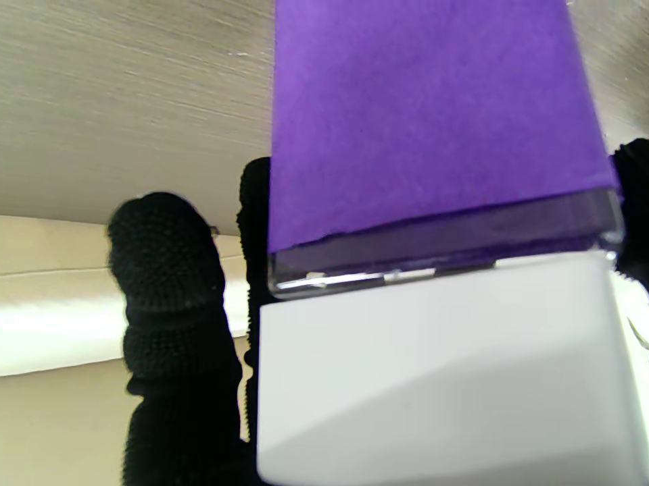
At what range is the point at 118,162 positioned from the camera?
0.229m

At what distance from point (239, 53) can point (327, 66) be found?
0.307 ft

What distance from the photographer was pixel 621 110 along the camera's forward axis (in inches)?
7.37

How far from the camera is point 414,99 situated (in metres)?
0.055

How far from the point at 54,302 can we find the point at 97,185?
12.2 cm

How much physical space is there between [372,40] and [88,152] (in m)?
0.204

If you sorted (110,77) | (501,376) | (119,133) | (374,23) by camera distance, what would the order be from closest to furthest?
(501,376), (374,23), (110,77), (119,133)

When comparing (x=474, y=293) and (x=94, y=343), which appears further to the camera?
(x=94, y=343)

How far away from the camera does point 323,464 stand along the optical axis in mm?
58

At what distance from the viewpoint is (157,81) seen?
0.162m

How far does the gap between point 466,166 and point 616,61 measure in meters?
0.165

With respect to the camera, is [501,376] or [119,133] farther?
[119,133]

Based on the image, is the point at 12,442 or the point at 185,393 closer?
the point at 185,393

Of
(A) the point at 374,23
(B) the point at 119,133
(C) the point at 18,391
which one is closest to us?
(A) the point at 374,23

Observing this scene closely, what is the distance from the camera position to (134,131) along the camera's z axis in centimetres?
19.9

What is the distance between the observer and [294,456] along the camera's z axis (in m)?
0.061

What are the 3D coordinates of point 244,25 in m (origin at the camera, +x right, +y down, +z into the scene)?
(-0.029, -0.079, 0.135)

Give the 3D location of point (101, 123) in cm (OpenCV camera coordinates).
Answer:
(-10.9, -5.9, 19.0)

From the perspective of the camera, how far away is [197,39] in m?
0.141

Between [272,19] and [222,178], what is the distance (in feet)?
0.442

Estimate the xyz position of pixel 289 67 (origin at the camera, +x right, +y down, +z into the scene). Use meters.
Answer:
(-0.007, -0.036, 0.077)

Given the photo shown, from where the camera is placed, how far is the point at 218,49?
0.146 meters

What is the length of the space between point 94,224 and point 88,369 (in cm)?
12.1
